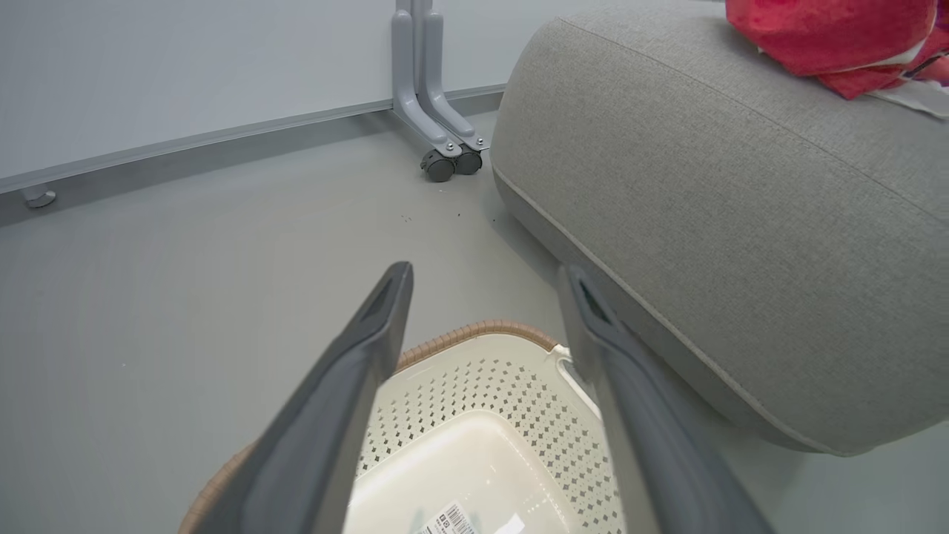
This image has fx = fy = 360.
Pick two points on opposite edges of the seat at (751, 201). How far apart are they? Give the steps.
True size ~ 31.1 cm
Edges: (670, 363), (813, 82)
Size in pixels = sqrt((813 - 670)**2 + (363 - 82)**2) = 315 px
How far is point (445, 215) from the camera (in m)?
0.637
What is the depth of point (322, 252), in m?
0.541
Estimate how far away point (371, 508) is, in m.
0.332
